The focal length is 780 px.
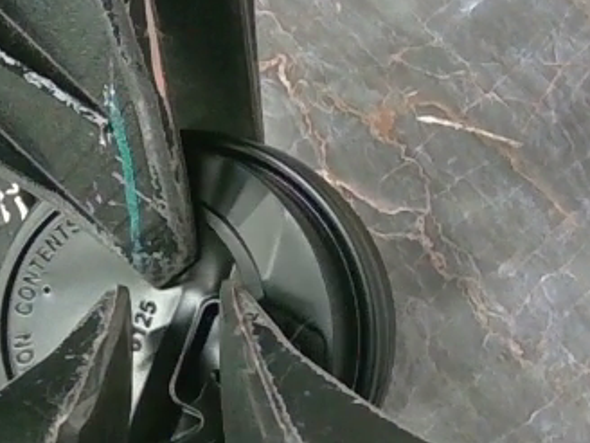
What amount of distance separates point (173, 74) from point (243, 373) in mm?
95

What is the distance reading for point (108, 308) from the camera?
127 mm

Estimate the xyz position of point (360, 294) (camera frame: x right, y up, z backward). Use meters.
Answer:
(0.012, -0.014, -0.154)

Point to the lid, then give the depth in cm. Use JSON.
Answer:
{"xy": [326, 307], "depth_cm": 14.8}

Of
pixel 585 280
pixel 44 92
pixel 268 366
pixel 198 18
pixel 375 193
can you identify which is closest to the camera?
pixel 268 366

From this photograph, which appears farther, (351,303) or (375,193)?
(375,193)

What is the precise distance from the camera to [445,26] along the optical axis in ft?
0.92

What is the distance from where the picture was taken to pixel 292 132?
286 millimetres

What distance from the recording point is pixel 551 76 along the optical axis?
268 mm

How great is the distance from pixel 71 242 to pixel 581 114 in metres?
0.17

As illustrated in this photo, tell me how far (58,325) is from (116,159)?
44 mm

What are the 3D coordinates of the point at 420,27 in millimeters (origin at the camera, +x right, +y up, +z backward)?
(43, 68, -282)

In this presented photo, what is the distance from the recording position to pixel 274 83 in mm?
292

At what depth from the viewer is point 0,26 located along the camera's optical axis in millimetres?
136

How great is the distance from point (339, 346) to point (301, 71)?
16.5cm

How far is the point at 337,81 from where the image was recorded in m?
0.29

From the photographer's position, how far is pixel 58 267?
17.0cm

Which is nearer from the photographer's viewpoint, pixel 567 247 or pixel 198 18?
pixel 198 18
